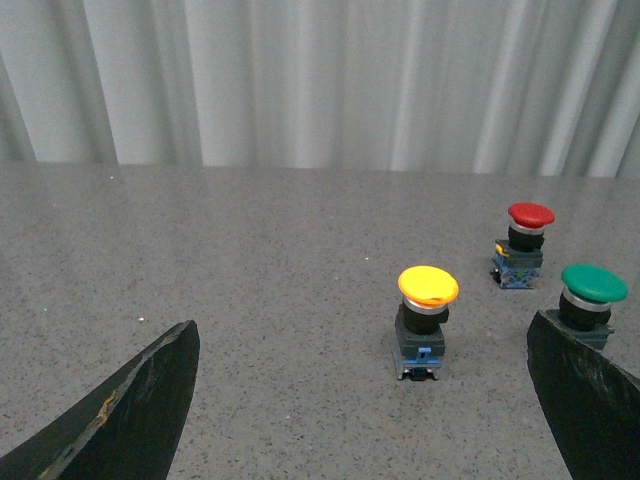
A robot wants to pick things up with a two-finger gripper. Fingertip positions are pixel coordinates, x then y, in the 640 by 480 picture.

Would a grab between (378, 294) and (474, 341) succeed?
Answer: Yes

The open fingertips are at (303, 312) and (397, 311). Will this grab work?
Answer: No

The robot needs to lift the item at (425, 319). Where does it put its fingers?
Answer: [[379, 308], [466, 326]]

